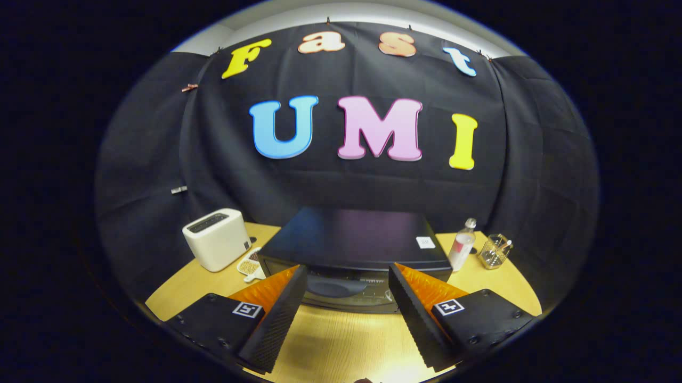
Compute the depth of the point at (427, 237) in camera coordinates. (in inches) ~12.3 inches
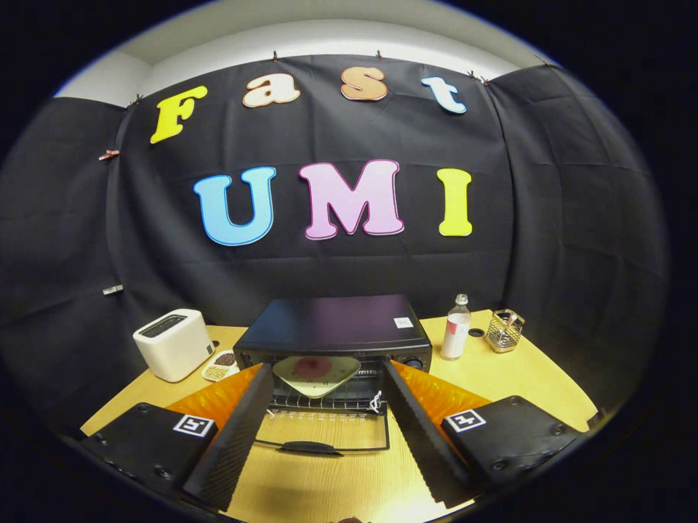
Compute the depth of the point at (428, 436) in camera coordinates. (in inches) ~2.4 inches
